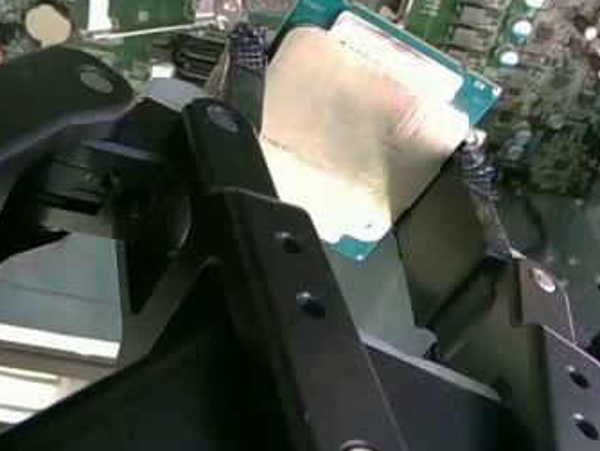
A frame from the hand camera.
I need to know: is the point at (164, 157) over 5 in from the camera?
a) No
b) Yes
a)
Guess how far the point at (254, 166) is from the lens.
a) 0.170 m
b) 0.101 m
b)
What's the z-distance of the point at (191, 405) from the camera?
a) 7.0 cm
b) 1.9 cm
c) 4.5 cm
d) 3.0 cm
a)
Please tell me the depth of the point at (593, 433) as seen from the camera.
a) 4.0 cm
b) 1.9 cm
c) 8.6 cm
c)
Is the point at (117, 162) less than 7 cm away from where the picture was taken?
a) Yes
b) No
b)
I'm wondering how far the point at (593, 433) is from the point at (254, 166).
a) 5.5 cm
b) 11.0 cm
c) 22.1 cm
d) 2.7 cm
a)
